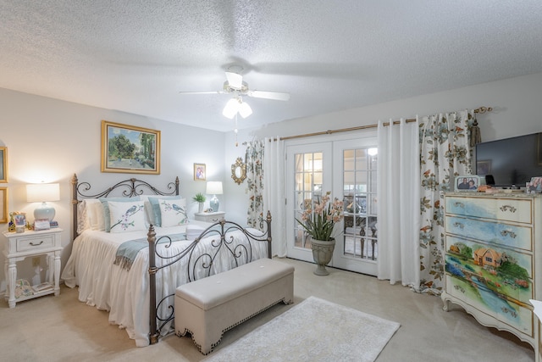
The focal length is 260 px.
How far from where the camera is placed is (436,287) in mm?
3299

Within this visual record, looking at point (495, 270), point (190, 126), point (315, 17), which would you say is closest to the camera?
point (315, 17)

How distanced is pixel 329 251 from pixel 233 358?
2.21 metres

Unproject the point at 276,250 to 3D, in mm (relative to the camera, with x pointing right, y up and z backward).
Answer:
(103, -1296, -4930)

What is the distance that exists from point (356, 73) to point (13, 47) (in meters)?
3.12

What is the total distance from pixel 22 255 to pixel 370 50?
4.21 m

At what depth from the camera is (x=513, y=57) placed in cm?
244

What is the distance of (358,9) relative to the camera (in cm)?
177

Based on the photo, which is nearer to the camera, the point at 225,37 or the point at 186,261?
the point at 225,37

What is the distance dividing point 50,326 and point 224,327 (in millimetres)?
1740

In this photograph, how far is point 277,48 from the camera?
2.27 m

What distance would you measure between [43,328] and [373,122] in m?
4.51

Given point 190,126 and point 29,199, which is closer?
point 29,199

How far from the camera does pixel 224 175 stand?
5809mm

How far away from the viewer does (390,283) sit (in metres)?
3.58

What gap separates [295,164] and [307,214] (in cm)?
106

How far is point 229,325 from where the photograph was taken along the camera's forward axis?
229cm

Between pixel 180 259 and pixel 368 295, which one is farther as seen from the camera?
pixel 368 295

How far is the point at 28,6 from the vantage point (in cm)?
172

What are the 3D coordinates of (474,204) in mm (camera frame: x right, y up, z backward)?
(1930, -225, -2504)

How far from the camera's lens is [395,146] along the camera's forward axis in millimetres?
3654

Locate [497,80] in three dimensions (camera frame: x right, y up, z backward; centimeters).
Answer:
(255, 114, -298)

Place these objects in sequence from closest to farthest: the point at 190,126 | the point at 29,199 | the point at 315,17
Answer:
the point at 315,17 → the point at 29,199 → the point at 190,126
